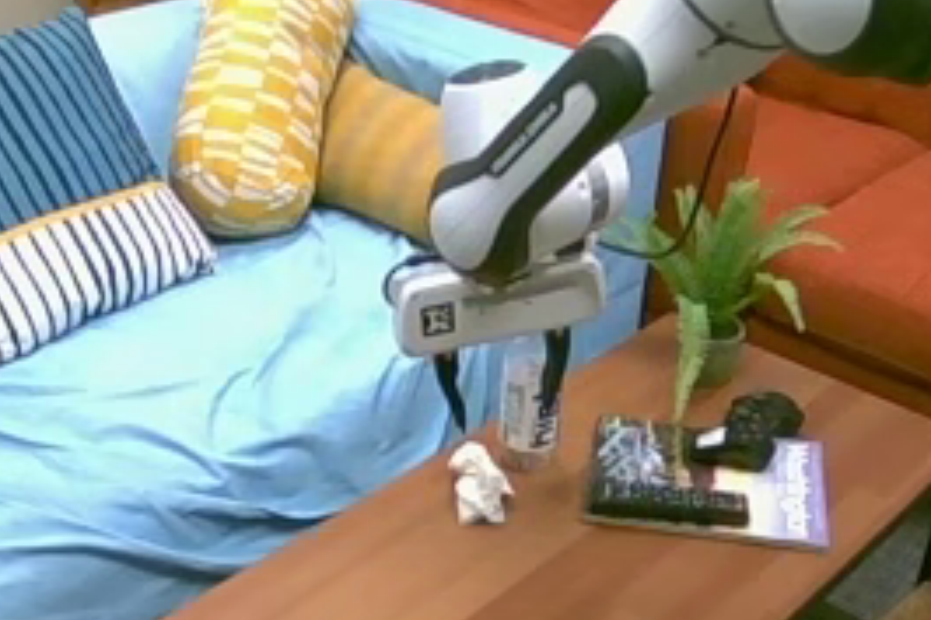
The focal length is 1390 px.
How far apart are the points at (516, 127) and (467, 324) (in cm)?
29.5
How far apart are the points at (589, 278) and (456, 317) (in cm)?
12.8
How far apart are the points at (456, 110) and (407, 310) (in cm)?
18.8
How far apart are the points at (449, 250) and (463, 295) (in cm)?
17.4
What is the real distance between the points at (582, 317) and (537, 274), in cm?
7.2
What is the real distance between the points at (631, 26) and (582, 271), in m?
0.359
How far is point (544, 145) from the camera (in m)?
0.996
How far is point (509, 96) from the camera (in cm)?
113.9
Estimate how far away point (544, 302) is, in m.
1.287
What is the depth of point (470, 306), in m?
1.272
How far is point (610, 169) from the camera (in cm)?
112.3
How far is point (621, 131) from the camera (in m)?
0.971
